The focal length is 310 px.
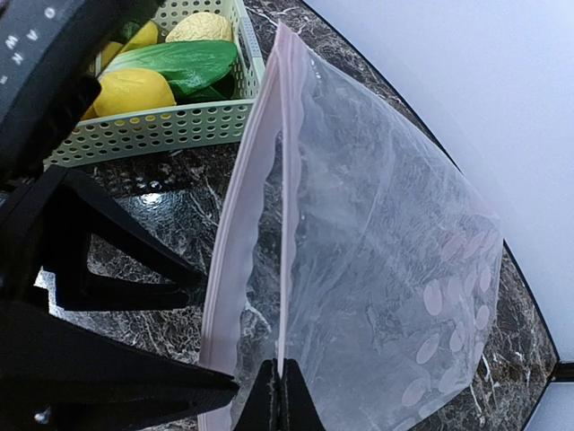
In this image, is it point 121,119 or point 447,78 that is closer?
point 121,119

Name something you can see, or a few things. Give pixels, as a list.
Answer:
- bag (386, 233)
- pinkish zipper (235, 233)

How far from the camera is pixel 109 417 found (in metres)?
0.07

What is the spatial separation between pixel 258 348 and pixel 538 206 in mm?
441

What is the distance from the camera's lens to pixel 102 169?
0.30m

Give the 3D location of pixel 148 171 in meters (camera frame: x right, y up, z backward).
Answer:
(-0.142, 0.049, -0.313)

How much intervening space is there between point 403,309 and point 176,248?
10.60 inches

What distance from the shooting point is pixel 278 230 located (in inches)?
12.87

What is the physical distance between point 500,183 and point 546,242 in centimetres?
12.6

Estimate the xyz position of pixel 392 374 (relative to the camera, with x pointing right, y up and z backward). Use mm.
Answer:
(132, -184, -309)

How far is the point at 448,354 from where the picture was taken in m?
0.33

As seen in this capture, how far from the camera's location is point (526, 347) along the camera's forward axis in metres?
0.35

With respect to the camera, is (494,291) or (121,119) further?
(494,291)

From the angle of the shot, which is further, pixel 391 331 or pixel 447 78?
pixel 447 78

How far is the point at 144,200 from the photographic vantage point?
0.30 m

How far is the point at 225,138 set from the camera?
33.5 cm

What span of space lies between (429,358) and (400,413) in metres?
0.08

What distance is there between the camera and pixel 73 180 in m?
0.10
